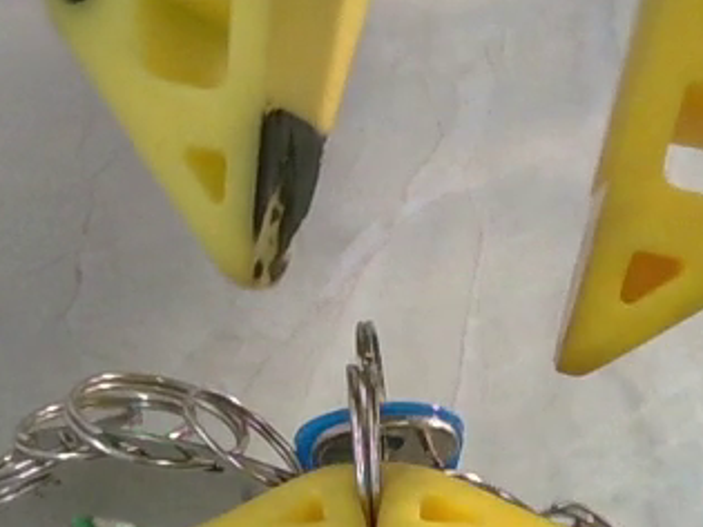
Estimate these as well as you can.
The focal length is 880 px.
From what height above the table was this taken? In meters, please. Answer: The camera is at 0.271 m.
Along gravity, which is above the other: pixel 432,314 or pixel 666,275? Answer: It's pixel 666,275.
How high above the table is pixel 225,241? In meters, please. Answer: It's 0.194 m up.
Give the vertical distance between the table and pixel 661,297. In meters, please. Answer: It's 0.198 m up.
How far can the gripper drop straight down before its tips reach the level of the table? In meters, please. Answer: I'd estimate 0.176 m.
